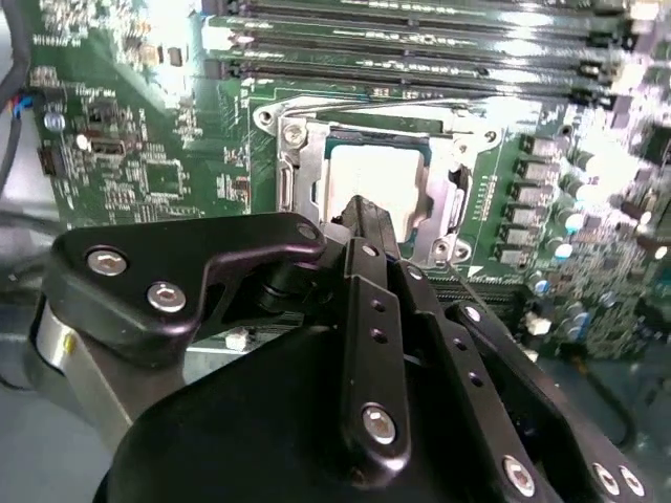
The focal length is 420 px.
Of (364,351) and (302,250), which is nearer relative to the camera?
(364,351)

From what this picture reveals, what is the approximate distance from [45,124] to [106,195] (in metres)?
0.036

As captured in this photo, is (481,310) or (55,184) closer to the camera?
(481,310)

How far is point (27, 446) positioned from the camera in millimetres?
166

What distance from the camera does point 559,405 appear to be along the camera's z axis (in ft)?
0.319

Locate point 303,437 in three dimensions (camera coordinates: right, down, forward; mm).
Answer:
(-5, 30, 66)

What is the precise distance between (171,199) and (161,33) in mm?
69

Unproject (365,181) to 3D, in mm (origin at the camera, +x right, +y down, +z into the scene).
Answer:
(13, -28, 177)

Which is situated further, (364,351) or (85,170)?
(85,170)

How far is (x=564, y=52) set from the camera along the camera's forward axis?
0.158m

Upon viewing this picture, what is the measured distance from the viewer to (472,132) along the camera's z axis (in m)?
0.173

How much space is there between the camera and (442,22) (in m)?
0.153

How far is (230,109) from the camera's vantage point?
6.72 inches

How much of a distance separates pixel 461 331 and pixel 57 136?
181mm

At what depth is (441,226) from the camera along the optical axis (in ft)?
0.579

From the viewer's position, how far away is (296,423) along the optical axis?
0.221 ft

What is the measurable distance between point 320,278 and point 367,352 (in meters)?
0.040

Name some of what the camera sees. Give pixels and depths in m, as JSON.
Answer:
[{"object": "green motherboard", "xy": [136, 156], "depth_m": 0.180}]
